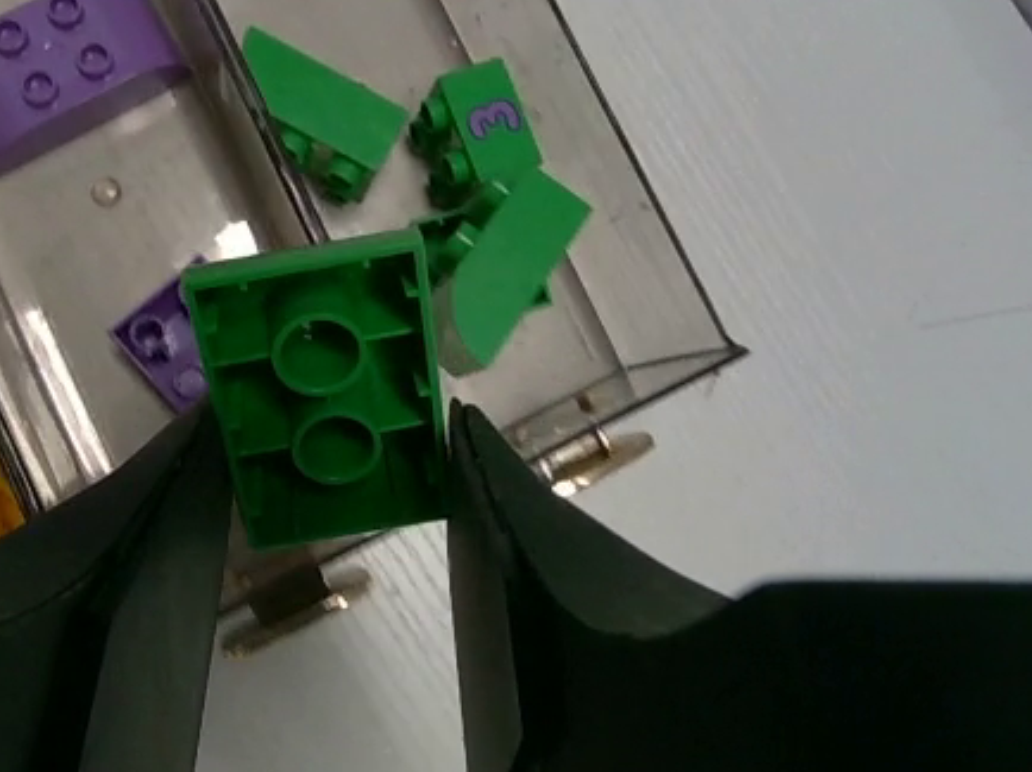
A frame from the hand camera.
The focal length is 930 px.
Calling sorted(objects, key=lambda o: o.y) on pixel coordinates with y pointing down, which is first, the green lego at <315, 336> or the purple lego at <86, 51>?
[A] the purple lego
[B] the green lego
[A] the purple lego
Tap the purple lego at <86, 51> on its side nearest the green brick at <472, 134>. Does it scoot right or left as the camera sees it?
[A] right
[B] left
[B] left
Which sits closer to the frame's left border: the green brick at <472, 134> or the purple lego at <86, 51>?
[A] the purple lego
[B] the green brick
[A] the purple lego
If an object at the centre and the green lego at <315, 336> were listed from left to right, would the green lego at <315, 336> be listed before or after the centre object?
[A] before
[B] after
[A] before
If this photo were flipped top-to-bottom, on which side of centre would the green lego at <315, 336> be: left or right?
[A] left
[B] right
[A] left
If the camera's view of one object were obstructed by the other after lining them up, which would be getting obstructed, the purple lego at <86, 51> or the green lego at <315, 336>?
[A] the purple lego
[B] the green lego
[A] the purple lego
